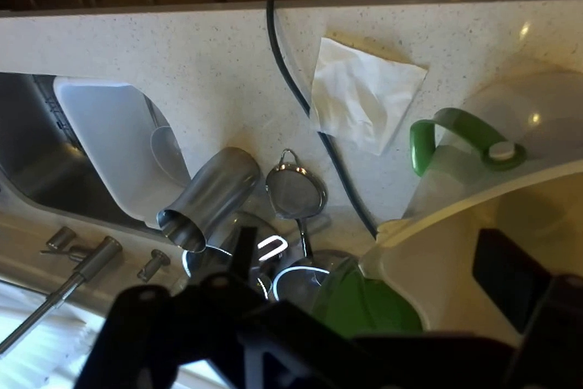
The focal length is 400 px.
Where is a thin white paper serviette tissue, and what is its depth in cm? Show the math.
Location: (366, 85)
Edges: (312, 84), (404, 112)
Apparent size = sqrt((404 - 312)^2 + (112 - 84)^2) = 96 px
True size: about 11.7 cm
Depth = focal length * true size / apparent size = 400 * 11.7 / 96 = 48.8 cm
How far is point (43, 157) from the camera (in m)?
1.176
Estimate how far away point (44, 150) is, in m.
1.173
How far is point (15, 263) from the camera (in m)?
1.134
